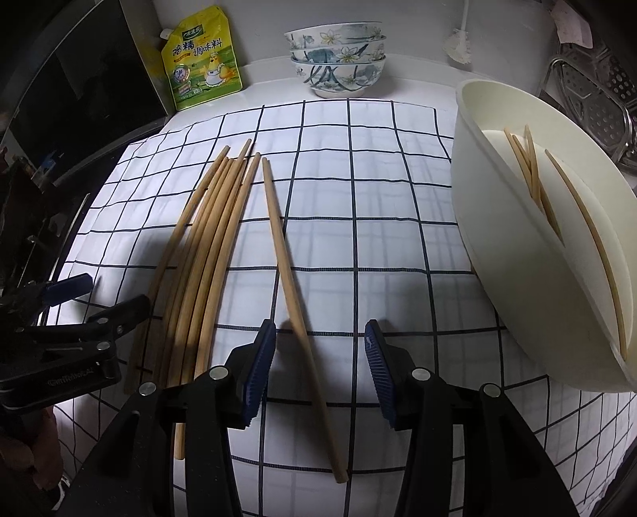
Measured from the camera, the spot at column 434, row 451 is 4.4 centimetres away.
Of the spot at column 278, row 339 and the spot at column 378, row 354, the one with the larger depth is the spot at column 278, row 339.
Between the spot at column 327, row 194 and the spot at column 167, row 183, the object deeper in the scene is the spot at column 167, row 183.
